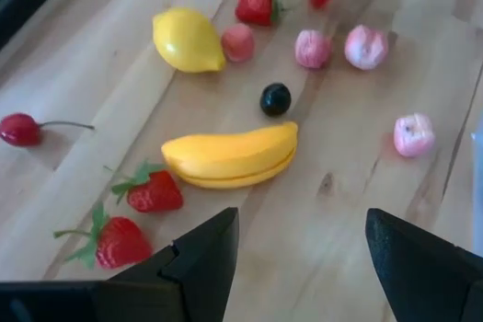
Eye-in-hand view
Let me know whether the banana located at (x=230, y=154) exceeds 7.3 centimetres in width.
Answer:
Nope
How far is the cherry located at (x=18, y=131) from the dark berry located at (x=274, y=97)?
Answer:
Estimated: 17.6 centimetres.
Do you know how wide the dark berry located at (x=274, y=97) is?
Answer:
2.3 centimetres wide.
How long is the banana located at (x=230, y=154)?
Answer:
8.6 centimetres or so.
